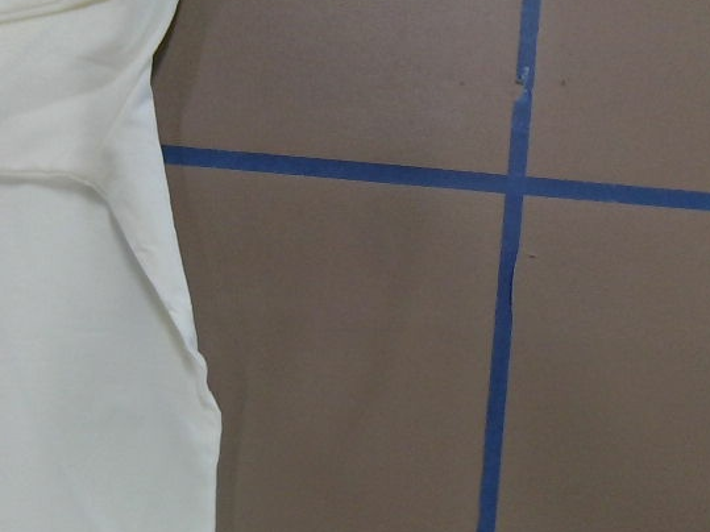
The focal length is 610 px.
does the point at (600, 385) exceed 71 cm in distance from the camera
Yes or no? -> No.
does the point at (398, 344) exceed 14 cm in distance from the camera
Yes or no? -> Yes.
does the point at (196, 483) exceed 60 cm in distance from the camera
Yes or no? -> No.
